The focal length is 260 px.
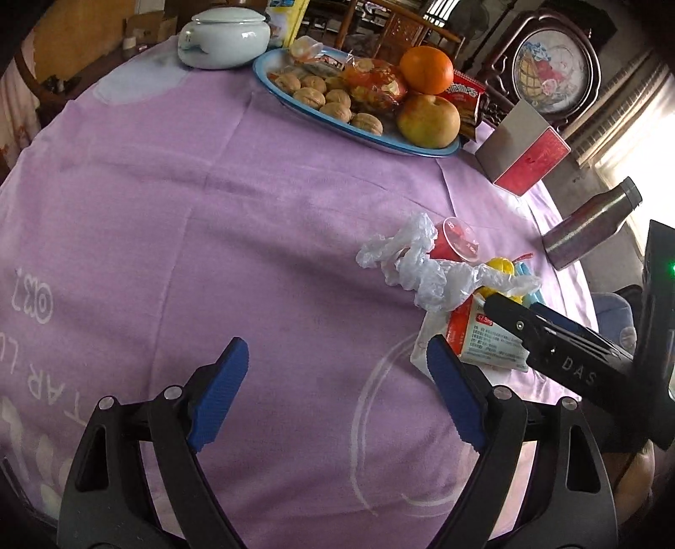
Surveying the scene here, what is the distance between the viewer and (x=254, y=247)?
15.9 cm

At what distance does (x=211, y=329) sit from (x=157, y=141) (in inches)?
6.93

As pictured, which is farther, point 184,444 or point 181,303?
point 181,303

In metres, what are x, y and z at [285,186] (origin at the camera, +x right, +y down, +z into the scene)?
(-0.040, -0.064, 0.190)

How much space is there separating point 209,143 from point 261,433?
22.0cm

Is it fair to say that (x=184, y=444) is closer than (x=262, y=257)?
Yes

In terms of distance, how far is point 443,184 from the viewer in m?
0.276

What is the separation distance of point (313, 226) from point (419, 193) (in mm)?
128

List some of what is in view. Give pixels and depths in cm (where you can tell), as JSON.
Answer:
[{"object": "steel bottle", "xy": [591, 223]}, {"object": "printed white wrapper", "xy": [484, 333], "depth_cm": 15.1}, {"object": "red-faced box", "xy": [523, 148], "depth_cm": 27.7}, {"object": "blue tray", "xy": [337, 126], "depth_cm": 22.1}, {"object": "red cup", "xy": [456, 240], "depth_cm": 18.9}, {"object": "white lidded jar", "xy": [223, 38]}]

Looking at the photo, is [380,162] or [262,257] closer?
[262,257]

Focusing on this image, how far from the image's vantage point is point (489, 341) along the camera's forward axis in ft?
0.497

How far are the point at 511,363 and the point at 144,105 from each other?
426 millimetres

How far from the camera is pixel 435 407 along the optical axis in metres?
0.151

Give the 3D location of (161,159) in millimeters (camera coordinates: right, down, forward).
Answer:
(-144, -91, 162)

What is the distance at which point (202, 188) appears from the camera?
0.540ft

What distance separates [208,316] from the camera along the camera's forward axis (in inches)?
5.15

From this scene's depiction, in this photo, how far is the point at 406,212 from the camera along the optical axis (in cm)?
22.5

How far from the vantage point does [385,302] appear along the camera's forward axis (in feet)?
0.571
